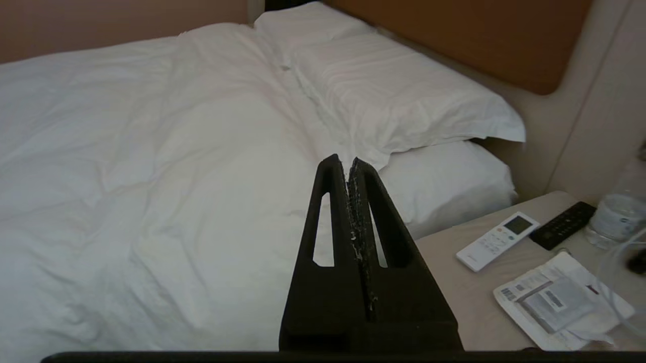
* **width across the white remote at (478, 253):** 1.9 inches
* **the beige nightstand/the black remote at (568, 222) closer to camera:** the beige nightstand
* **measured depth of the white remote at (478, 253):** 24.6 inches
